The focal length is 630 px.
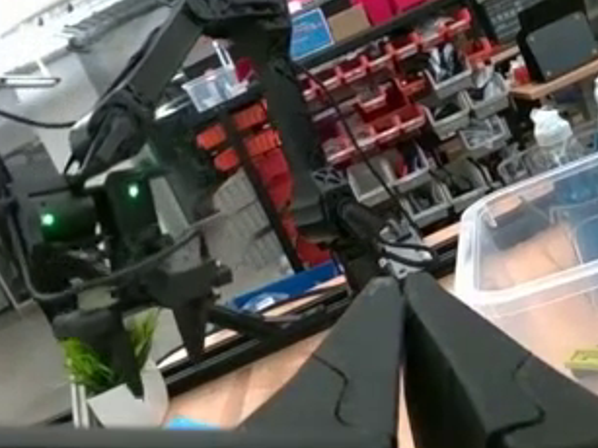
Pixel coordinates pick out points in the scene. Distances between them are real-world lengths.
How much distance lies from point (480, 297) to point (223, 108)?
2584 millimetres

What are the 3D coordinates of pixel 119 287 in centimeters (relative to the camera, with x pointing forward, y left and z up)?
(59.6, 16.5, -5.8)

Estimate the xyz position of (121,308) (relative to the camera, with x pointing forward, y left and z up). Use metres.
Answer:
(0.601, 0.164, -0.078)

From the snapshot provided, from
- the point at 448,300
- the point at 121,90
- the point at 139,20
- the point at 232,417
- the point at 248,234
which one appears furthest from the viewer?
the point at 139,20

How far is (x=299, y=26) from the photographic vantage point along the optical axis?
234.7cm

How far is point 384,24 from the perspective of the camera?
2.262m

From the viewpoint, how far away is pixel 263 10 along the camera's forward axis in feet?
2.374

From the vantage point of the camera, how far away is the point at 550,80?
2248 millimetres

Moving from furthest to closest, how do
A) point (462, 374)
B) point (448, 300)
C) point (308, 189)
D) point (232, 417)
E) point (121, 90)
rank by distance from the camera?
point (308, 189), point (232, 417), point (121, 90), point (448, 300), point (462, 374)

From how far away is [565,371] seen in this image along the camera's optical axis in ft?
1.033

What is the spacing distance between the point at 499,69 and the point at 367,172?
0.665m

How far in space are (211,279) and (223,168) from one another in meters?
2.345

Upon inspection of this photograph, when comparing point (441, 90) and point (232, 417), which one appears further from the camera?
point (441, 90)

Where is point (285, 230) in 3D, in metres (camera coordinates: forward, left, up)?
(2.915, 0.057, -0.029)

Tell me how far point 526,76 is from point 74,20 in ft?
12.060

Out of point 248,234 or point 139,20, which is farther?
point 139,20

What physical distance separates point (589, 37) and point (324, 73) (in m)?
0.978

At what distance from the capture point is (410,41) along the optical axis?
90.18 inches

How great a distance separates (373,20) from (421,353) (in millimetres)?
2352

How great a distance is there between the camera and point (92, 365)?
723 millimetres

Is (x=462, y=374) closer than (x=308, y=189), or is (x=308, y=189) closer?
(x=462, y=374)

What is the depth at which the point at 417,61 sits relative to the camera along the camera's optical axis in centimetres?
229.8

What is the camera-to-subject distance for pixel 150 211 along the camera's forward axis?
615 mm
